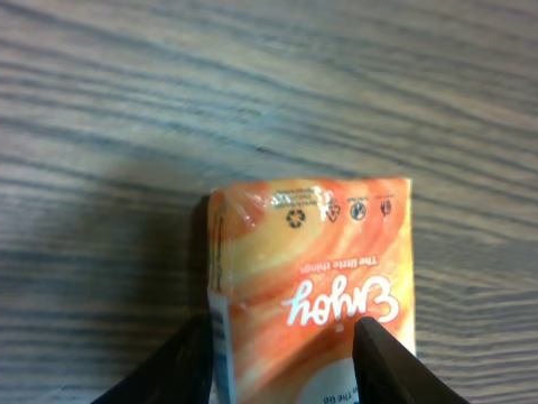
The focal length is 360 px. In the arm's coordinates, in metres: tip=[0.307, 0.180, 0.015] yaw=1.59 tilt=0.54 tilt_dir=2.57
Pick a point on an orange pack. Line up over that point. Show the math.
Orange pack: at (318, 281)
Spot straight below the gripper: (286, 334)
Gap right in the image ≈ 0.005 m
Gap up in the image ≈ 0.016 m
Image right, in the arm's axes = (cos(yaw), sin(yaw)) = (cos(1.59), sin(1.59)) = (-0.019, 1.000)
Image up, in the arm's axes = (-sin(yaw), cos(yaw)) = (-1.000, -0.019)
Move = gap right * image right + gap up * image up = 0.005 * (-0.019, 1.000) + 0.016 * (-1.000, -0.019) = (-0.016, 0.005) m
New position = tip + move = (0.307, 0.180) + (-0.016, 0.005) = (0.291, 0.185) m
Distance to move = sqrt((-0.016)^2 + 0.005^2) = 0.017 m
Lined up already (within 0.02 m)? 0.017 < 0.02, so yes
